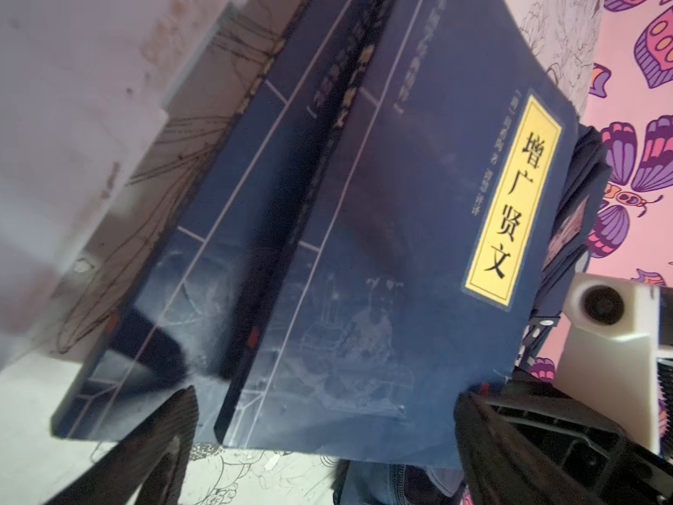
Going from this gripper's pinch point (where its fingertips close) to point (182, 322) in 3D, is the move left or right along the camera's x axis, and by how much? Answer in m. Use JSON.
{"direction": "left", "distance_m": 0.047}

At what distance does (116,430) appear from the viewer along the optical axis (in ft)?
0.29

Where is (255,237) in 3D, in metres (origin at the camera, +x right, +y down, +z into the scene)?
(-0.028, -0.005, 0.097)

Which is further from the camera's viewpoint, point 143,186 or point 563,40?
point 563,40

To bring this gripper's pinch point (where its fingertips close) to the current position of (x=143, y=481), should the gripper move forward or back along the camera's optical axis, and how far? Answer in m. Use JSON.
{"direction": "back", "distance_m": 0.024}

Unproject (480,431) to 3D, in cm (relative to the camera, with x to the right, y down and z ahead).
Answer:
(4.1, 4.8, 8.3)

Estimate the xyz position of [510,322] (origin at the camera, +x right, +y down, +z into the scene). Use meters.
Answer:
(0.100, 0.038, 0.167)

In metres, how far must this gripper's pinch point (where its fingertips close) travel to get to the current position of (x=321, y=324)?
0.03

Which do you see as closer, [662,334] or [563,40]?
[662,334]

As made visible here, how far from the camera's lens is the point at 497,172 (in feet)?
0.47

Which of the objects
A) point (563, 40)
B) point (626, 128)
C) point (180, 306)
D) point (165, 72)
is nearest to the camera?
point (165, 72)

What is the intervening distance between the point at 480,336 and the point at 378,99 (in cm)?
12.5

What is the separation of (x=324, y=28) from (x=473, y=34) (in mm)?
69

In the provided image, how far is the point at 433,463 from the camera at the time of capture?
5.96 inches

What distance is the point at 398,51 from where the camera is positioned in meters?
0.10

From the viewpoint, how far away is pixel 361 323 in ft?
0.37

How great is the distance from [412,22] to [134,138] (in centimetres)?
10.0

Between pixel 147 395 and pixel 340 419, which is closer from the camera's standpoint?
pixel 147 395

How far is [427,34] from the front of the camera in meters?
0.11

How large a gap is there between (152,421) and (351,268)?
74 millimetres

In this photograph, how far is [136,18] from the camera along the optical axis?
0.06m

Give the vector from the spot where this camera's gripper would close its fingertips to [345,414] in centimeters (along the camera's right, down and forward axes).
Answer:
(0.7, 1.3, 2.0)

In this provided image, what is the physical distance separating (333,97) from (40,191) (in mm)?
85

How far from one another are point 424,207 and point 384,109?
0.134 feet

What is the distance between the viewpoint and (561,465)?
0.472 feet

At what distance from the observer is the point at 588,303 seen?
17.4cm

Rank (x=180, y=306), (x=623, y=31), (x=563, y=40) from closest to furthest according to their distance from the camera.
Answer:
(x=180, y=306)
(x=563, y=40)
(x=623, y=31)
